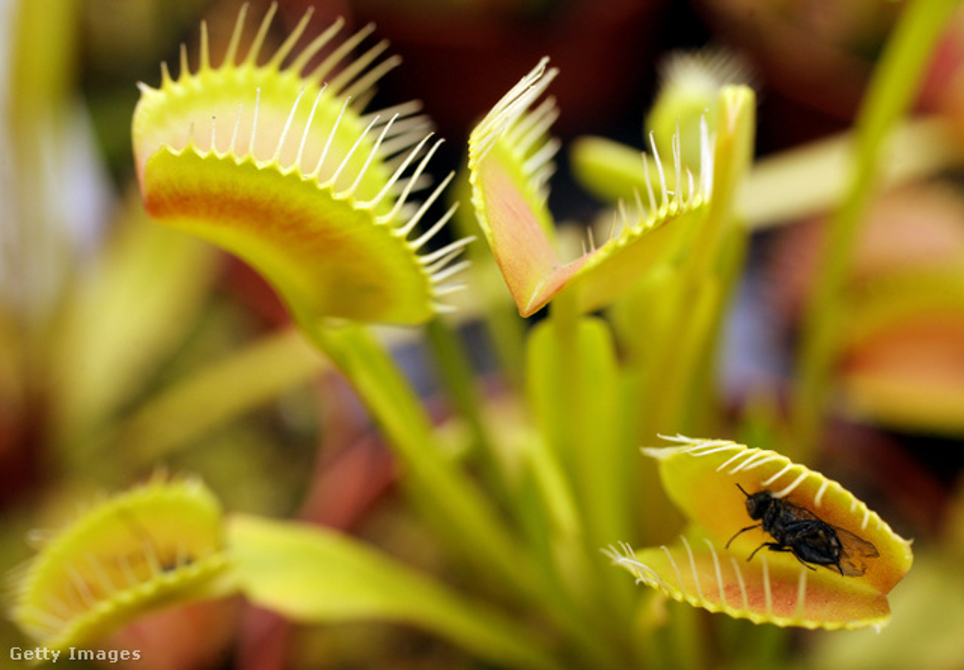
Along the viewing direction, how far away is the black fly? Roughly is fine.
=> Approx. 8 centimeters
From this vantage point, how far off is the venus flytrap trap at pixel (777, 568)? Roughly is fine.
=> Approx. 8 centimeters
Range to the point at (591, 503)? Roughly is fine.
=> Approx. 11 centimeters
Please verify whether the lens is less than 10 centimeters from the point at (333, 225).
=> Yep
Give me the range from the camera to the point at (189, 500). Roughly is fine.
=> Approx. 10 centimeters
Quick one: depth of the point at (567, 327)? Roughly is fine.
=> Approx. 9 centimeters
